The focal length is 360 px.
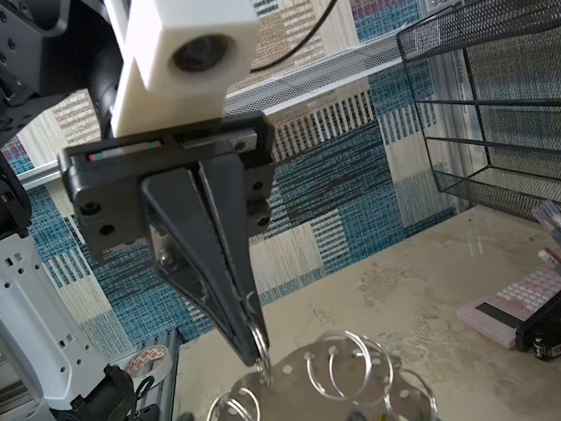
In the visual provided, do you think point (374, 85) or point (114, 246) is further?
point (374, 85)

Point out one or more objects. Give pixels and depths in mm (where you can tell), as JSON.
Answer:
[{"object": "black stapler", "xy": [550, 328], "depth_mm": 421}, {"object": "grey curved band", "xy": [296, 402]}, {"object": "pink calculator", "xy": [515, 297], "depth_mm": 501}]

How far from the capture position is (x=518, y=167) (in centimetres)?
67.8

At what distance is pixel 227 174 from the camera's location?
0.159 metres

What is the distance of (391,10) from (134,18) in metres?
0.764

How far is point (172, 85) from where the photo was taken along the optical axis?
0.113m

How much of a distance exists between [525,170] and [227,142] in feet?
2.252

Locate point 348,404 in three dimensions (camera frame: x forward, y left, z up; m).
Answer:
(0.133, -0.025, -0.068)

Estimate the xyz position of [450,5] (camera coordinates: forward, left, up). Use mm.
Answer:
(665, -309, 349)

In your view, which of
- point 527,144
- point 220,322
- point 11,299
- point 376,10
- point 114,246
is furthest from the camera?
point 376,10

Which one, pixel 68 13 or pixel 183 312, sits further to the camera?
pixel 183 312

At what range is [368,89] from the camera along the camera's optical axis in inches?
30.08

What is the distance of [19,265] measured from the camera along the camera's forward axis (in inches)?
15.16

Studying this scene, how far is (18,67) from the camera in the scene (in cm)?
21.7

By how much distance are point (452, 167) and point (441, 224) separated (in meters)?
0.143

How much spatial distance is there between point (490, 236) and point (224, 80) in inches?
27.47

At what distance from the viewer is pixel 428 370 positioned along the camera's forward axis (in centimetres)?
46.2

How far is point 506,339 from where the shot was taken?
17.32 inches
